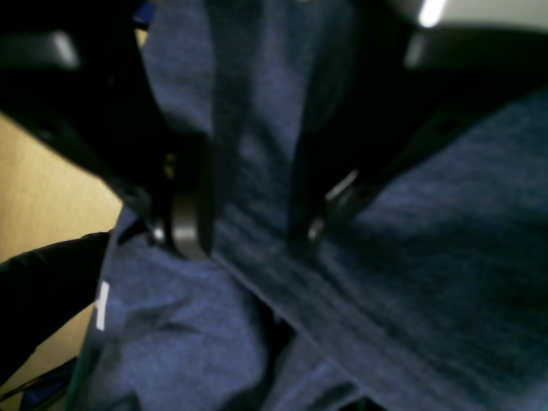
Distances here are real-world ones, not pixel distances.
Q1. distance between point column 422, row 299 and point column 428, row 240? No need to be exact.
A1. roughly 2 cm

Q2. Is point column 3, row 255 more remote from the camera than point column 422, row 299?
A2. yep

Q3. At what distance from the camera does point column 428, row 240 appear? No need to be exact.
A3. I'd say 11 cm.

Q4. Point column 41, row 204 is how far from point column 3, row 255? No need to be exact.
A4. Looks like 39 cm.

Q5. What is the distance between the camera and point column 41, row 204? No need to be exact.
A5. Maybe 129 cm.

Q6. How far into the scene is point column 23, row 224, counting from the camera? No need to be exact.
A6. That's 134 cm.

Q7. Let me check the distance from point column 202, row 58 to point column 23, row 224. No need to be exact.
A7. Best guess: 165 cm.

